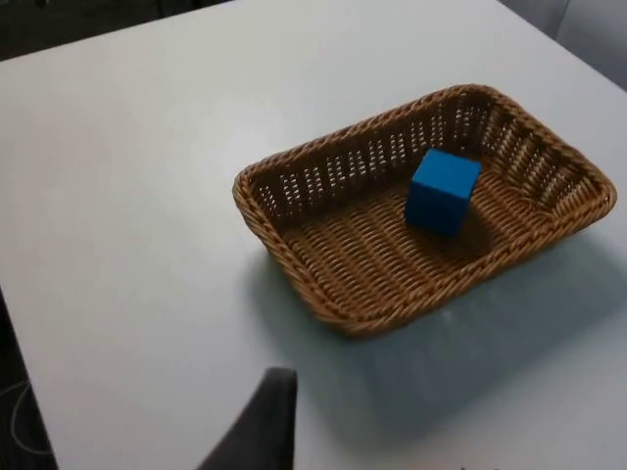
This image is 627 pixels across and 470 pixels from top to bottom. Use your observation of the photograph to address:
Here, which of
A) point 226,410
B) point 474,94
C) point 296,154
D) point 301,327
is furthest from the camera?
point 474,94

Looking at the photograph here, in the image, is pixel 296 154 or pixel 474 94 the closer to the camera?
pixel 296 154

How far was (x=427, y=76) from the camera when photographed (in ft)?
2.37

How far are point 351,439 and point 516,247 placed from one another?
0.647 feet

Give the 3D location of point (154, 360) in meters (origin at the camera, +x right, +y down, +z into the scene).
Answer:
(-0.125, 0.086, 0.475)

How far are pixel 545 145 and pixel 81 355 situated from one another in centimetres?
44.7

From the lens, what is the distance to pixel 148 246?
1.798ft

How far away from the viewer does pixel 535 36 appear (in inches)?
30.92

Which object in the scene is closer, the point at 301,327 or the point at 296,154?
the point at 301,327

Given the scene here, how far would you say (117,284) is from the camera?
1.706ft

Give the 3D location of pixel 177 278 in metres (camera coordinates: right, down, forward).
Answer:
(-0.119, 0.023, 0.525)

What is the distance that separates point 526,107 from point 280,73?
28.9 centimetres

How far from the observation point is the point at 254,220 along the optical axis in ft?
1.58

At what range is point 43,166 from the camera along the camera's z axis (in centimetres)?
60.9

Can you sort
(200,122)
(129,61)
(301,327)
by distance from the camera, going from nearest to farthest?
(301,327) → (200,122) → (129,61)

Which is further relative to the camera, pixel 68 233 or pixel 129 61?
pixel 129 61

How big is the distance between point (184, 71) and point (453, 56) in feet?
1.09

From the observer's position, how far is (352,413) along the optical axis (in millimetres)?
451

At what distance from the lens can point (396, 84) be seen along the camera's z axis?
71.2 cm

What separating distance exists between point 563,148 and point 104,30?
1928 mm

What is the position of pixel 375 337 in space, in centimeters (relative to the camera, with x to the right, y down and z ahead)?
(5.2, 7.1, 49.3)

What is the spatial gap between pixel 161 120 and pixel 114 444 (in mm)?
363

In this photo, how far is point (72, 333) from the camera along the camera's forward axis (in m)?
0.49
